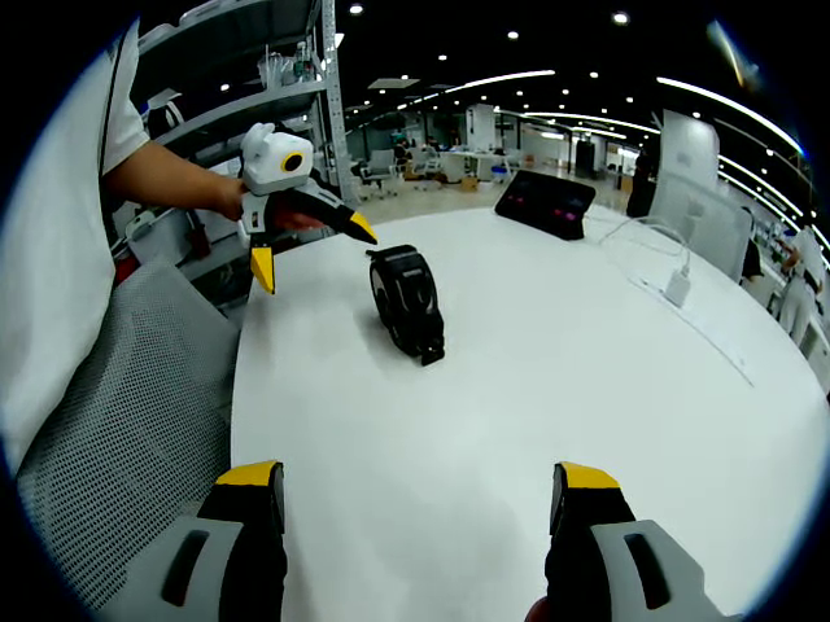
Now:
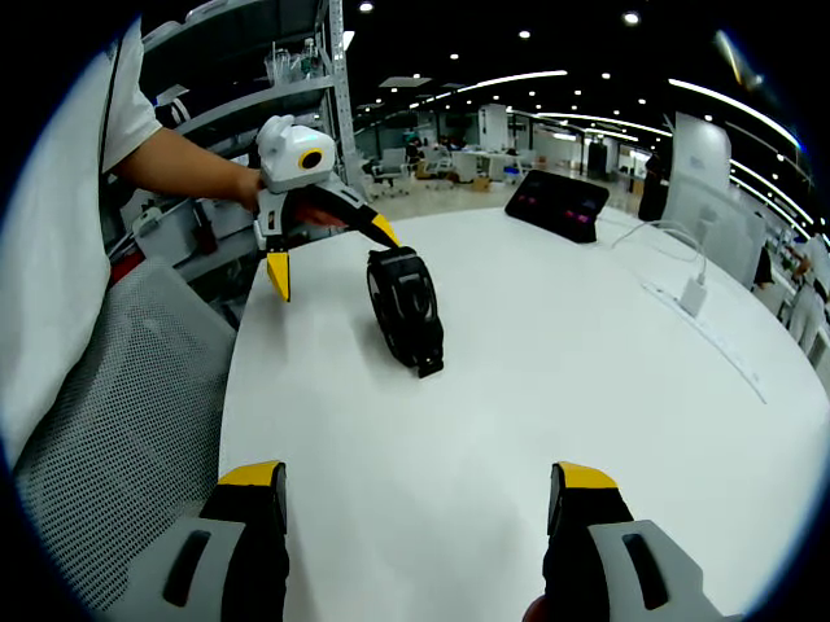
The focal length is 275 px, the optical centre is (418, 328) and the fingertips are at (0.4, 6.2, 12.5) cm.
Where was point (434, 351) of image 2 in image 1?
[435, 341]
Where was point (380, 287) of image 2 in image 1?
[384, 282]
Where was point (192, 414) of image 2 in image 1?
[199, 410]
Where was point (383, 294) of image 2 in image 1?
[387, 289]
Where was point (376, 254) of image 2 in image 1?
[377, 253]
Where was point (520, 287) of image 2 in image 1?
[513, 281]
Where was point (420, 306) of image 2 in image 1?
[423, 299]
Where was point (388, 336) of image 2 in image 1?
[392, 328]
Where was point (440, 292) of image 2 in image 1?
[437, 287]
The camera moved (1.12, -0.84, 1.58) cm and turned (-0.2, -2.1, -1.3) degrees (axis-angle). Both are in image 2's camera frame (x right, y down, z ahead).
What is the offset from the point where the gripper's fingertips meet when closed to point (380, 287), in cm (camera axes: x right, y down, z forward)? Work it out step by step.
In image 1: (384, 282)
Lens distortion: small
Without the rotation = (384, 282) rotated by (0.2, 2.1, 1.3) degrees = (395, 281)
Disparity in x = 395 − 380 = 15 px
Pixels from centre = 395 − 418 = -23 px
Depth = (focal length × move right − pixels from centre × move ahead) ÷ disparity = (275 × 1.12 − (-23) × 1.58) ÷ 15 = (308 − (-36.34)) ÷ 15 = 344.34 ÷ 15 = 23.0 cm
Right of the camera = (x − centre x) × depth ÷ focal length = (380 − 418) × 23.0 ÷ 275 = -3.2 cm
Down from the camera = (y − centre y) × depth ÷ focal length = (287 − 328) × 23.0 ÷ 275 = -3.4 cm
Offset = (right, down, depth) − fingertips = (-3.2, -3.4, 23.0) − (0.4, 6.2, 12.5) = (-3.6, -9.6, 10.5) cm
If I closed now, would that point be between the fingertips? no
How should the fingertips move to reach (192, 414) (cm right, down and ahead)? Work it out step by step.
In image 1: (199, 410)
Lens distortion: too large to triangulate
Estimated depth ≈ 18.8 cm
Right of the camera ≈ -21.6 cm
Down from the camera ≈ 8.2 cm
Offset = (right, down, depth) − fingertips = (-21.6, 8.2, 18.8) − (0.4, 6.2, 12.5) = (-22.0, 2.0, 6.3) cm
If I closed now, would that point be between the fingertips? no
